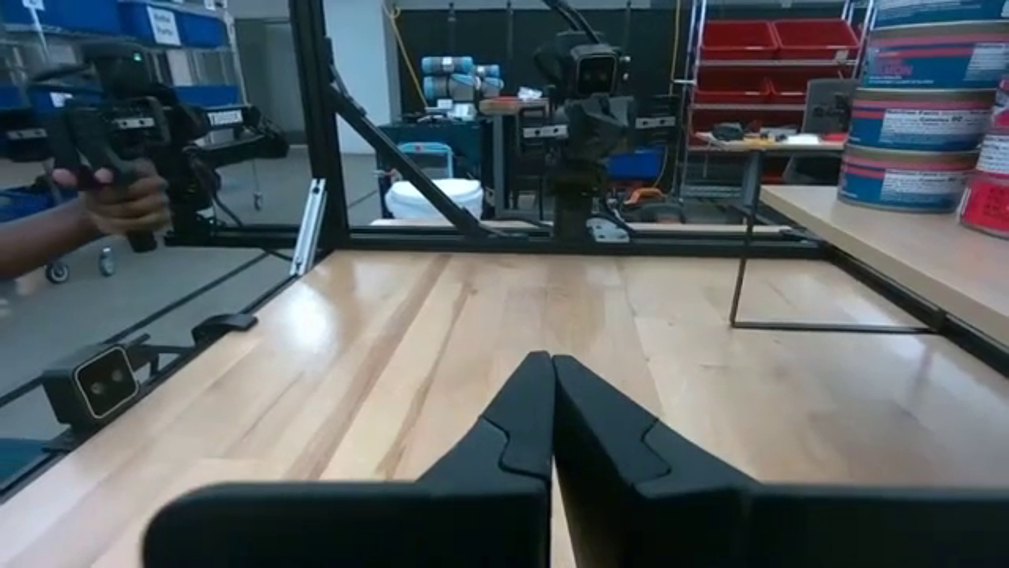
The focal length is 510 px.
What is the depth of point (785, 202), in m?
0.423
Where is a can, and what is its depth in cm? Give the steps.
Location: (905, 119)
Opposite edges: (921, 90), (921, 150)
Apparent size = 150 - 90 = 60 px
Physical size ≈ 4.1 cm
Distance from the camera = focal length * physical size / apparent size = 510 * 4.1 / 60 = 34.9 cm
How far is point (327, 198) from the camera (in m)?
0.760
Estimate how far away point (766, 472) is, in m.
0.333
